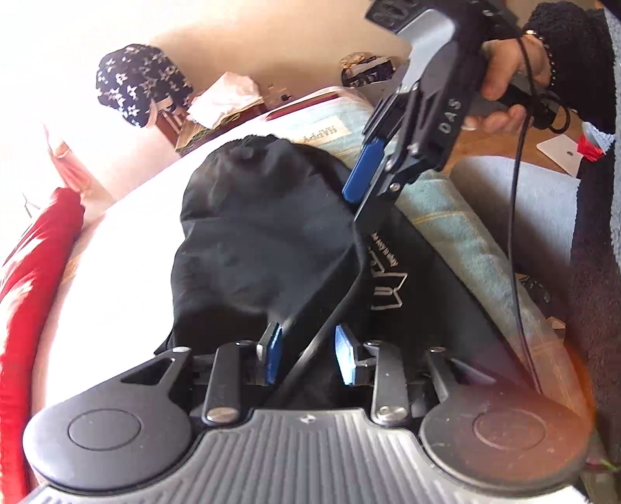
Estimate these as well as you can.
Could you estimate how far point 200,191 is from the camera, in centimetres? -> 36.9 cm.
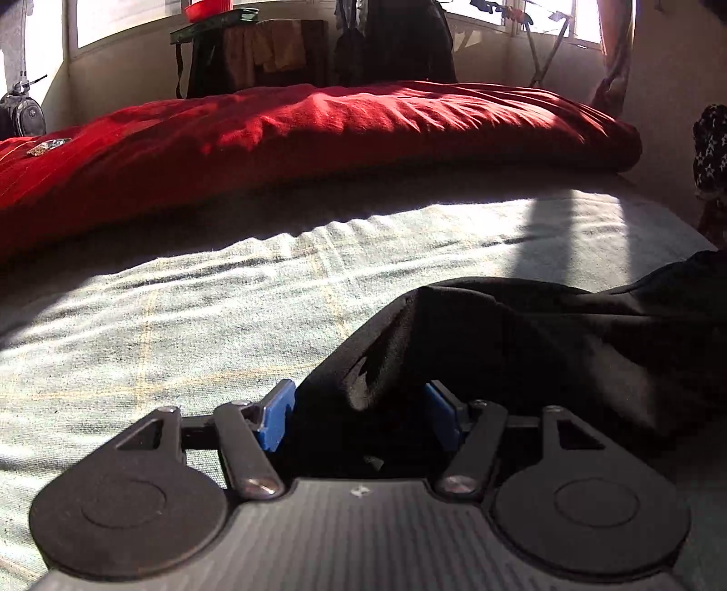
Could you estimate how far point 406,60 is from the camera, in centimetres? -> 115.6 cm.
